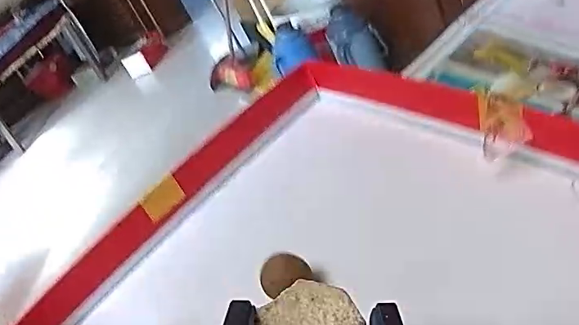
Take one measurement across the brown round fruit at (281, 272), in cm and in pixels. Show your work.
Real span ~ 2.1 cm
Endpoints: (260, 283), (305, 261)
Span in pixels = sqrt((305 - 260)**2 + (283 - 261)**2) = 50 px
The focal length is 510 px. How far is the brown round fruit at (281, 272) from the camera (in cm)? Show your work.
Distance = focal length * real span / span in pixels = 510 * 2.1 / 50 = 21.4 cm
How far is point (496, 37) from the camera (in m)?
0.317
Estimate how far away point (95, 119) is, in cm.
287.7
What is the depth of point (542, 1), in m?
0.336
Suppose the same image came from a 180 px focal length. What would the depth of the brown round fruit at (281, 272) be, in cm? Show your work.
Distance = focal length * real span / span in pixels = 180 * 2.1 / 50 = 7.6 cm
